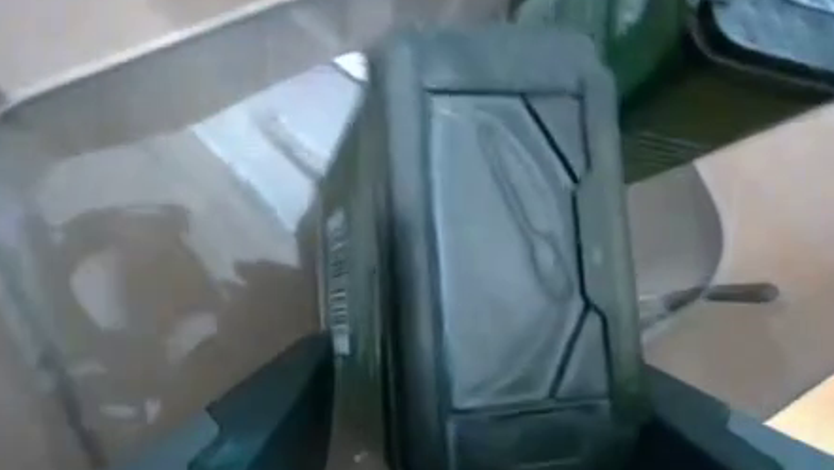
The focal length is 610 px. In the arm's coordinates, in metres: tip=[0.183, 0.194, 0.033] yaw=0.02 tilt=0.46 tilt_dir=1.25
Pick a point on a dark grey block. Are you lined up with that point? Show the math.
Dark grey block: pixel (502, 270)
Where the gripper would land: (457, 348)
Error right in the image ~ -0.006 m (as if seen from straight overhead; perspective puts the point's pixel right of the landing spot)
Error up in the image ~ 0.013 m
Image right, in the arm's axes = (cos(yaw), sin(yaw)) = (cos(0.02), sin(0.02)) = (1.000, 0.020)
Image up, in the arm's axes = (-sin(yaw), cos(yaw)) = (-0.020, 1.000)
Move = error right * image right + error up * image up = -0.006 * (1.000, 0.020) + 0.013 * (-0.020, 1.000) = (-0.006, 0.013) m
Target = tip + move = (0.183, 0.194) + (-0.006, 0.013) = (0.177, 0.207) m
Distance to move = sqrt((-0.006)**2 + 0.013**2) = 0.014 m
Lined up (within 0.02 m)? 0.014 < 0.02, so yes
